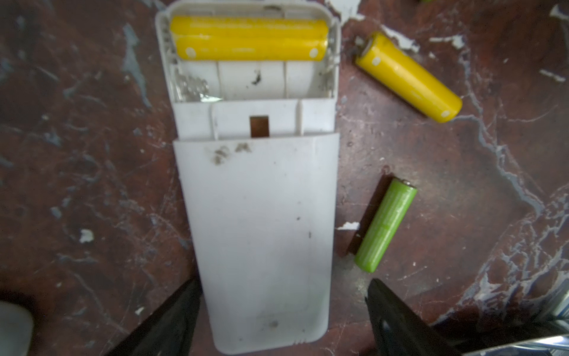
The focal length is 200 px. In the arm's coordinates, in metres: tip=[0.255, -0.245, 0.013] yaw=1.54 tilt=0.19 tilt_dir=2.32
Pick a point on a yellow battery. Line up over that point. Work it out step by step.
Yellow battery: at (388, 64)
Going straight down, the gripper lands at: (281, 293)
Offset right in the image ≈ 0.036 m
Offset up in the image ≈ 0.090 m
Image right, in the arm's axes = (cos(yaw), sin(yaw)) = (cos(1.54), sin(1.54)) = (0.031, 1.000)
Image up, in the arm's axes = (-sin(yaw), cos(yaw)) = (-1.000, 0.031)
Move = offset right * image right + offset up * image up = 0.036 * (0.031, 1.000) + 0.090 * (-1.000, 0.031) = (-0.089, 0.039) m
New position = tip + move = (0.255, -0.245) + (-0.089, 0.039) = (0.166, -0.206) m
Length of the move = sqrt((-0.089)^2 + 0.039^2) = 0.097 m
Lined up before the move (within 0.02 m)? 0.097 >= 0.02, so no
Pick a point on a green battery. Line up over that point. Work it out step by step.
Green battery: at (396, 203)
Going straight down, the gripper lands at: (281, 293)
Offset right in the image ≈ 0.049 m
Offset up in the image ≈ 0.041 m
Image right, in the arm's axes = (cos(yaw), sin(yaw)) = (cos(1.54), sin(1.54)) = (0.031, 1.000)
Image up, in the arm's axes = (-sin(yaw), cos(yaw)) = (-1.000, 0.031)
Move = offset right * image right + offset up * image up = 0.049 * (0.031, 1.000) + 0.041 * (-1.000, 0.031) = (-0.039, 0.050) m
New position = tip + move = (0.255, -0.245) + (-0.039, 0.050) = (0.216, -0.195) m
Length of the move = sqrt((-0.039)^2 + 0.050^2) = 0.063 m
Lined up before the move (within 0.02 m)? 0.063 >= 0.02, so no
